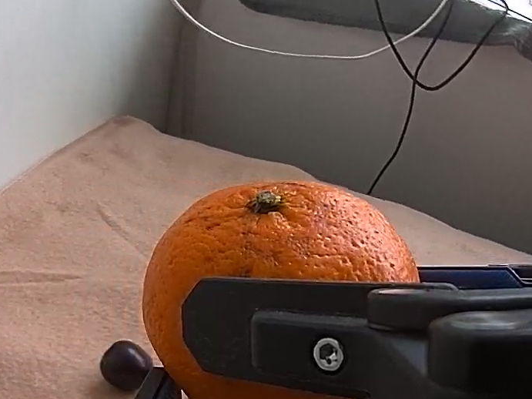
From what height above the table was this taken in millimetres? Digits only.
185
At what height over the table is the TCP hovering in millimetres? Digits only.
82
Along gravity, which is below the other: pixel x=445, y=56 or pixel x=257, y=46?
pixel x=257, y=46
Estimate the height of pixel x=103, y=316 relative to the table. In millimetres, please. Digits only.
0
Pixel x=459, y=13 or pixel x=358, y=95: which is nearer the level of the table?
pixel x=358, y=95
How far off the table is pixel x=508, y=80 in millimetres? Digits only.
122
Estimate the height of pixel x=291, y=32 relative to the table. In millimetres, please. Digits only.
91
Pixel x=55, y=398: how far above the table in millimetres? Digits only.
0
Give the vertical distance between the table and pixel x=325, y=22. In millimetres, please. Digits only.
113
